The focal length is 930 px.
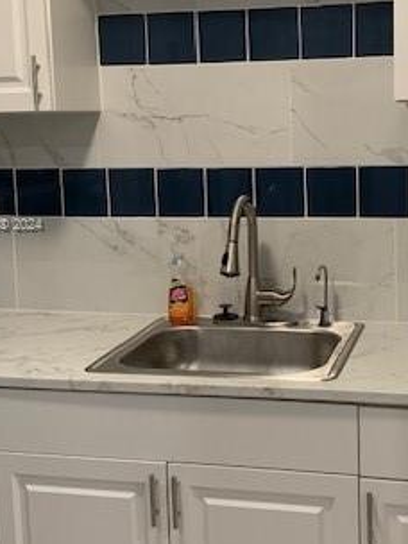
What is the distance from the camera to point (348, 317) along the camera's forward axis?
8.57ft

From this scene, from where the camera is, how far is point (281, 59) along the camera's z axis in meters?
2.55

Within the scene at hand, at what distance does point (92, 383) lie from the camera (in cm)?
218

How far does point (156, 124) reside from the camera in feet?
8.84

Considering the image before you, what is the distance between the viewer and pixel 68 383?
2196 millimetres

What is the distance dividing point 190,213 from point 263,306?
13.7 inches

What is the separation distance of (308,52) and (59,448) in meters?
1.23

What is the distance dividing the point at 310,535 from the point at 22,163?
4.66 ft

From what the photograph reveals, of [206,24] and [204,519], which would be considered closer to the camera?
[204,519]

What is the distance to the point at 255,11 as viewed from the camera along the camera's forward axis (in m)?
2.55

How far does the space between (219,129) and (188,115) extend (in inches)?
3.9

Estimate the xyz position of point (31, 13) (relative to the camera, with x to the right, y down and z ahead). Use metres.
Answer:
(-0.45, -0.67, 2.43)

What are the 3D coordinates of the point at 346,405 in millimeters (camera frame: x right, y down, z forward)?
(310, 289, 2026)

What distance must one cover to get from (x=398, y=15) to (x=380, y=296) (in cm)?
81

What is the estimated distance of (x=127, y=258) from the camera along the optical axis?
9.16 feet

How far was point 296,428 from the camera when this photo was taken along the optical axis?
2066 millimetres

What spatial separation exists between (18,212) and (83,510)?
3.31 ft

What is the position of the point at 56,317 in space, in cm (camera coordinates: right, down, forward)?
(-44, 13, 282)

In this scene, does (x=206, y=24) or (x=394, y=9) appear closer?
(x=394, y=9)

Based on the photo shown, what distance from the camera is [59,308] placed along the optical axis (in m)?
2.88

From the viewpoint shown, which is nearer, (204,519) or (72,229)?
(204,519)
